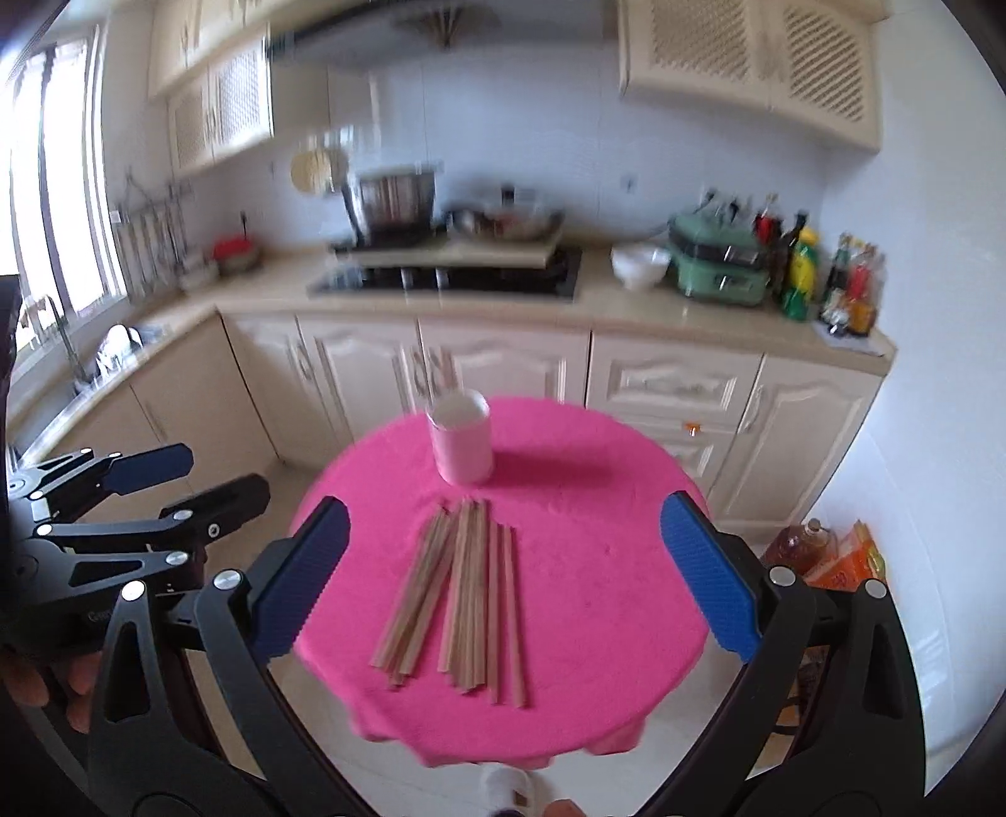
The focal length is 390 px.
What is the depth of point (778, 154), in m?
0.885
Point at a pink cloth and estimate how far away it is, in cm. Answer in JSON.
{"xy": [616, 631], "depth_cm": 34.3}
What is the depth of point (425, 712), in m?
0.271
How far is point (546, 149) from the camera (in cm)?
110.5
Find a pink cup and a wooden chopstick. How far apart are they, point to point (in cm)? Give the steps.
Pink cup: at (473, 457), depth ≈ 51.2 cm
Wooden chopstick: at (508, 531), depth ≈ 46.7 cm
Gap in the image plane ≈ 10.0 cm
Depth gap = 51.2 - 46.7 = 4.5 cm
Distance = √(gap in the image plane² + depth gap²) = √(10.0² + 4.5²) = 11.0 cm
